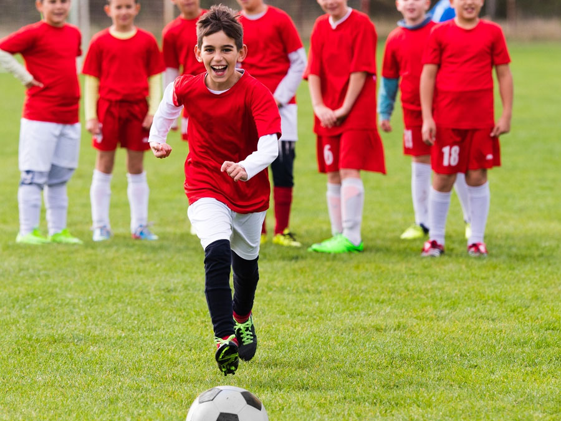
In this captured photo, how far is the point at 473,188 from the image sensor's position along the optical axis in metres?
13.9

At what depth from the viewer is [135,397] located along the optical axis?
802 cm

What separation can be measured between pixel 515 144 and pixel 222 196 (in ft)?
57.9

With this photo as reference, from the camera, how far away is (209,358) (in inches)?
361

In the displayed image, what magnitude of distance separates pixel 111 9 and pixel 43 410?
770cm

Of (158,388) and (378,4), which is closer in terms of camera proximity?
(158,388)

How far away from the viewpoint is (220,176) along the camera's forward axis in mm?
8973

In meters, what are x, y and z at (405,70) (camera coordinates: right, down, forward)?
(1.01, -1.13, 15.34)

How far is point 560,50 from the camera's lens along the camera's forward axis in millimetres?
63993

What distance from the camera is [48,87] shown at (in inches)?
583

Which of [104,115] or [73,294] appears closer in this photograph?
[73,294]

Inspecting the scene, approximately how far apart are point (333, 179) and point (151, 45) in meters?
1.83

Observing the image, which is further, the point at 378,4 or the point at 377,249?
the point at 378,4

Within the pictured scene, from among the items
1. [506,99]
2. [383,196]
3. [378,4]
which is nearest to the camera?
[506,99]

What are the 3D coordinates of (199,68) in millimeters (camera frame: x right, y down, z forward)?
(-641, -1121, 14973)

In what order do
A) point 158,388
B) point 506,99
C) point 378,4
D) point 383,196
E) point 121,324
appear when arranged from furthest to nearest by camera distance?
point 378,4, point 383,196, point 506,99, point 121,324, point 158,388

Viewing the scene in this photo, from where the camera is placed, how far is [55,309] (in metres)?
11.1

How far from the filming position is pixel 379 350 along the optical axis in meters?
9.38

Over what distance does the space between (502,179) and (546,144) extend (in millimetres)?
4874

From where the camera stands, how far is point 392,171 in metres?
22.8

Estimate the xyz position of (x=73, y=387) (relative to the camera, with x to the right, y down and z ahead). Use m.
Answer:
(-0.91, 0.77, 8.33)

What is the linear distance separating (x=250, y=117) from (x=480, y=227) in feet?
17.5

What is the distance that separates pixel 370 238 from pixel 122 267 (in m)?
2.93
